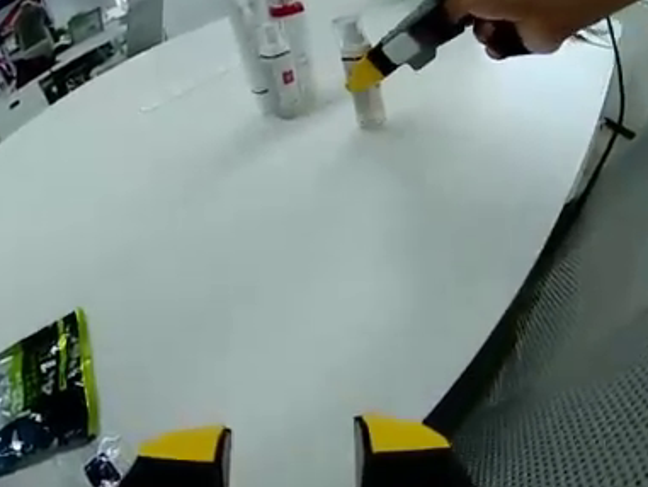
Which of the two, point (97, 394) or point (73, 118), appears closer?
point (97, 394)

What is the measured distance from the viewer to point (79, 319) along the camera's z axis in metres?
0.238

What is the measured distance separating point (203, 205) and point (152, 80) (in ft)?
1.709

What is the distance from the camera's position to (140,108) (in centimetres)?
53.9

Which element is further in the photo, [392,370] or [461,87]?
[461,87]

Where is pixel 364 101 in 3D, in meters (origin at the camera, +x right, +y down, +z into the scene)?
(0.044, -0.147, 0.352)

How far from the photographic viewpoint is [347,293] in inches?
9.32

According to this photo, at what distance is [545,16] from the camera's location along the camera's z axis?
17.0 cm

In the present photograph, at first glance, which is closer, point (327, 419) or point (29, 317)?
point (327, 419)

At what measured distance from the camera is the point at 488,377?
192 millimetres

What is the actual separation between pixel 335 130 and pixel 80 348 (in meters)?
0.326

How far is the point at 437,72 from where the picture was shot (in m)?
0.473

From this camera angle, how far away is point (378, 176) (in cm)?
31.6

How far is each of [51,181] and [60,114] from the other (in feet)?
1.378

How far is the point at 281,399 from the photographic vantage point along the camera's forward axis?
0.630ft

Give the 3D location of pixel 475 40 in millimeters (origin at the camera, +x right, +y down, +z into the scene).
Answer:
(311, -406, 591)

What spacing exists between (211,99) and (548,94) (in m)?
0.503
